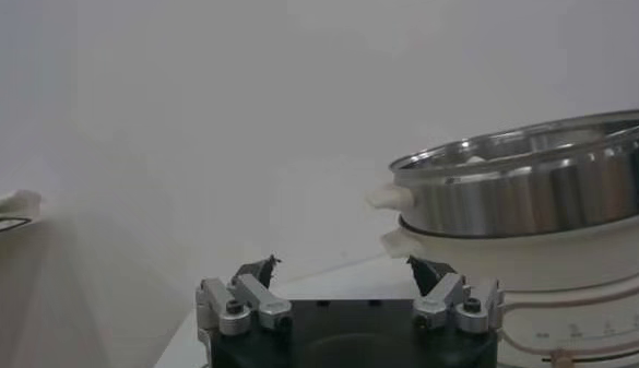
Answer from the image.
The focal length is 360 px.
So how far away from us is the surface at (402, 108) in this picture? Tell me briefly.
The depth of the surface at (402, 108) is 72.7 cm.
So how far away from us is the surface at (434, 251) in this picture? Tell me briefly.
The depth of the surface at (434, 251) is 38.5 cm.
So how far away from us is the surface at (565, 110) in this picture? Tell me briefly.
The depth of the surface at (565, 110) is 76.3 cm.
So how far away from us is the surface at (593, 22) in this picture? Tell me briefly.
The depth of the surface at (593, 22) is 74.4 cm.
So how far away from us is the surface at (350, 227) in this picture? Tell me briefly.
The depth of the surface at (350, 227) is 74.9 cm.
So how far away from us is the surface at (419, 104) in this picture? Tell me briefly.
The depth of the surface at (419, 104) is 73.0 cm.
